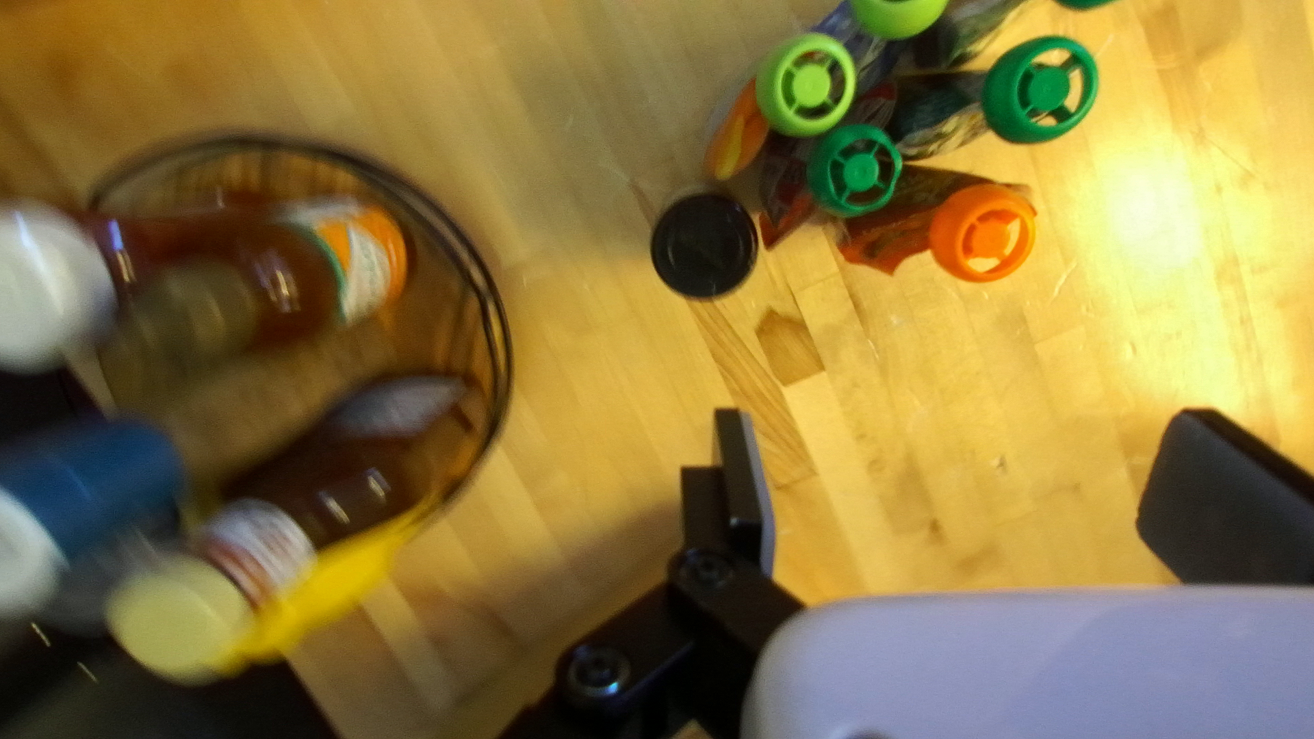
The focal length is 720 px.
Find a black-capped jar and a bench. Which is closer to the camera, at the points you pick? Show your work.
Black-capped jar: pixel (705, 245), depth: about 29.3 cm
Bench: pixel (588, 356), depth: about 42.4 cm
Compare the depths: 29.3 < 42.4
Closer to the camera: black-capped jar
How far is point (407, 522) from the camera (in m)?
0.313
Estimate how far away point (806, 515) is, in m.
0.452
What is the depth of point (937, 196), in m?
0.260
